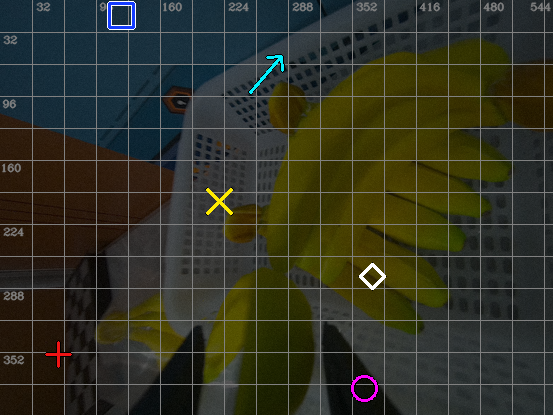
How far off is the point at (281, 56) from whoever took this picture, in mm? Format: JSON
{"answer_mm": 230}
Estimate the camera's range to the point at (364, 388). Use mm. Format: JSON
{"answer_mm": 66}
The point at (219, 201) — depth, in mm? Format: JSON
{"answer_mm": 315}
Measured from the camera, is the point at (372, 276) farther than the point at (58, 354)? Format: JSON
{"answer": false}
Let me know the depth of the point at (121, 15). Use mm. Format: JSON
{"answer_mm": 206}
